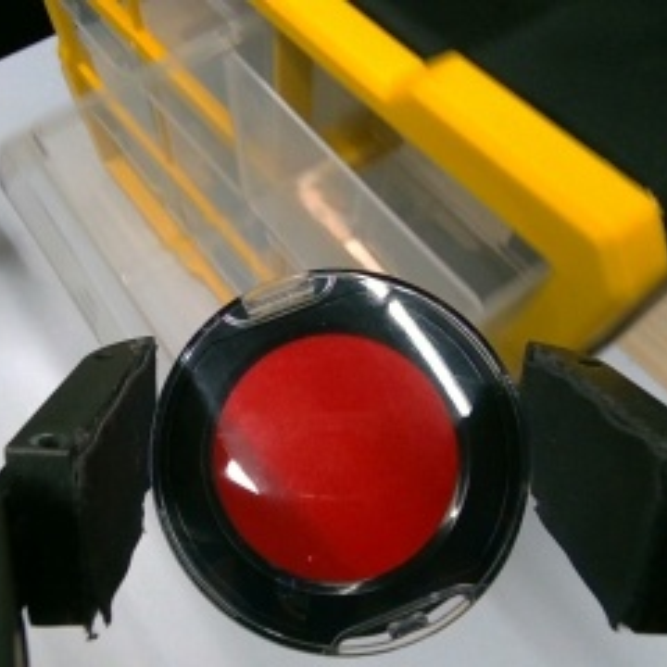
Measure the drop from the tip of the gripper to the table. 12 inches
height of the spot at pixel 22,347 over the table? 0 inches
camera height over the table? 16 inches
